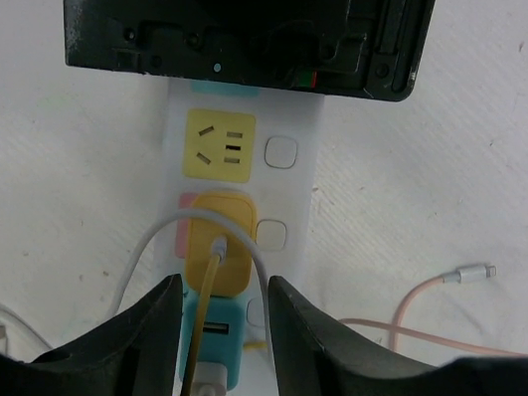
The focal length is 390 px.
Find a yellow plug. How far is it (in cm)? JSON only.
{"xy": [236, 206], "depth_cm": 19.5}
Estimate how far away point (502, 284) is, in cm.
23.3
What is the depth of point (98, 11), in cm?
12.9
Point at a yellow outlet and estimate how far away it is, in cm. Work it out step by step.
Pixel: (221, 137)
Opposite edges: (185, 142), (253, 149)
Size in pixels = √((253 − 185)² + (149 − 142)²) = 68 px
Real size ≈ 3.3 cm
Depth = focal length × real size / size in pixels = 390 × 3.3 / 68 = 18.9 cm
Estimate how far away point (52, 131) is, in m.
0.223
